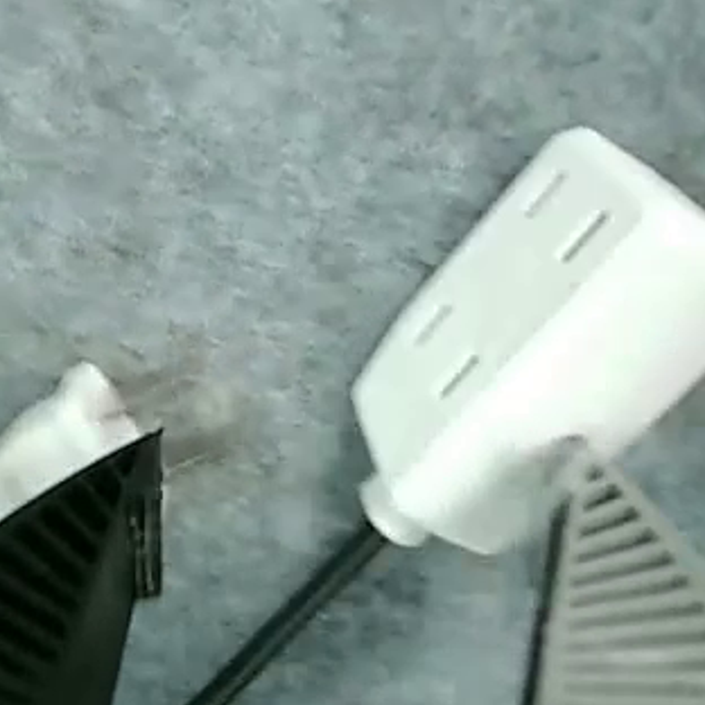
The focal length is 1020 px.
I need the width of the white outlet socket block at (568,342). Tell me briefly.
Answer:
About 3.3 cm, judging by the image.
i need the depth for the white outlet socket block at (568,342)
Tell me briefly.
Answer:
Roughly 11.5 cm.
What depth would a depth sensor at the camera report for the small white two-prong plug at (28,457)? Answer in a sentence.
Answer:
I'd say 14.7 cm.
